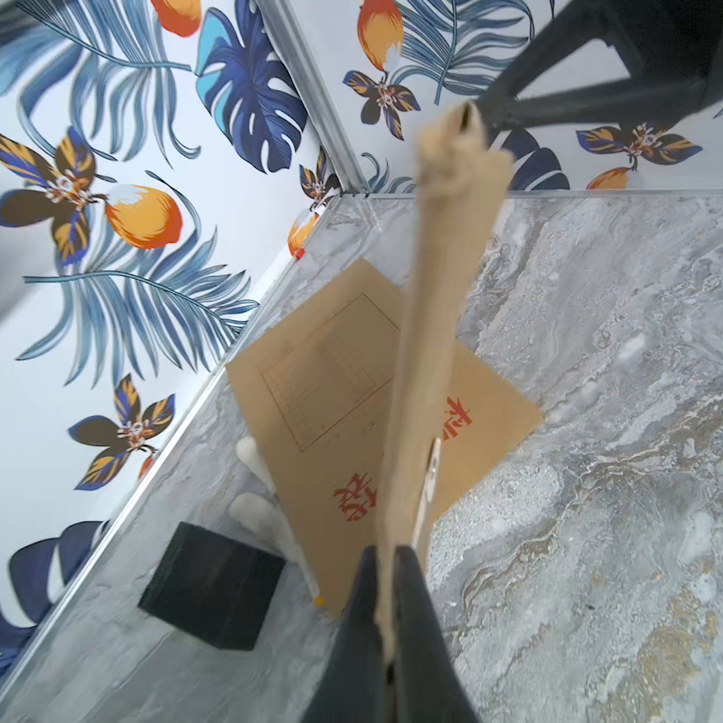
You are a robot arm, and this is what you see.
Estimate the camera's range to the paper located at (311,378). In m, please.
about 0.466 m

What's the overall length of the small black box located at (210,588) in m?
about 0.102 m

